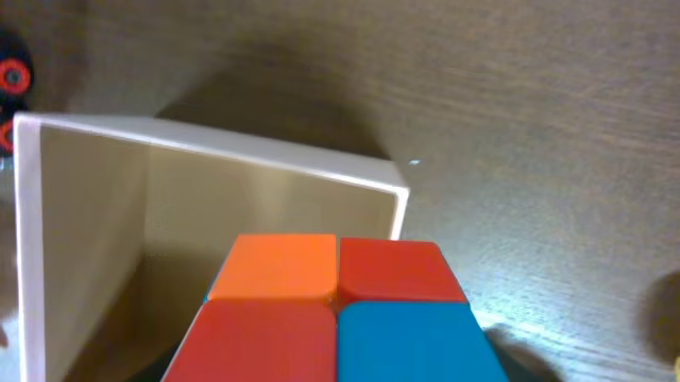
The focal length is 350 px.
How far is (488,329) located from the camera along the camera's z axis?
10.63 inches

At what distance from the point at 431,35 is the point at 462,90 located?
0.141 feet

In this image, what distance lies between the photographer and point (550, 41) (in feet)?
0.744

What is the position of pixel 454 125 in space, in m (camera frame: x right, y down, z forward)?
(0.083, -0.045, 0.243)

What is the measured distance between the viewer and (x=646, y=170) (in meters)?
0.237

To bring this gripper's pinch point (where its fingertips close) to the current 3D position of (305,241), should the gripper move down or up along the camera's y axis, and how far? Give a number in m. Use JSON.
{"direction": "up", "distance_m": 0.023}

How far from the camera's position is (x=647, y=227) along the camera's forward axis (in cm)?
24.5

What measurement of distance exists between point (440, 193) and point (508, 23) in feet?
0.401

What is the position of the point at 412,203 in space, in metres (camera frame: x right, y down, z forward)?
(0.056, 0.010, 0.256)

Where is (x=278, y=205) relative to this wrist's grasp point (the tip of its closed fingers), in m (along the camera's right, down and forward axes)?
(-0.044, -0.023, 0.169)

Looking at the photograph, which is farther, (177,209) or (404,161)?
(177,209)

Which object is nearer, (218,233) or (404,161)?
(404,161)

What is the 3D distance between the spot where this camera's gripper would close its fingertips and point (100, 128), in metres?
0.144

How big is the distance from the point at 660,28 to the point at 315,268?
286mm

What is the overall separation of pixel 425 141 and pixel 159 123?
0.181 m

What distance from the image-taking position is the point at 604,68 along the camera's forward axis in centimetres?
22.7

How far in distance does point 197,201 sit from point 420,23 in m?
0.209

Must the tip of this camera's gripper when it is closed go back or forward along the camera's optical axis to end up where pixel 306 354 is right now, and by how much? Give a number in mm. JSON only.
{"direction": "back", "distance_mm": 42}

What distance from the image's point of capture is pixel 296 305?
0.203 ft

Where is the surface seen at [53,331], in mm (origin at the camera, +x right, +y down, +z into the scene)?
(-167, 84, 202)

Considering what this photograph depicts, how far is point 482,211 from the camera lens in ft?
0.829

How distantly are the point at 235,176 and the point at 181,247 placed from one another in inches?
3.02

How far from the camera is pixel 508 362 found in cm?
6.0

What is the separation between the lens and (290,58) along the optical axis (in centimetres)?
24.4

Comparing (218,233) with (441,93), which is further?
(218,233)
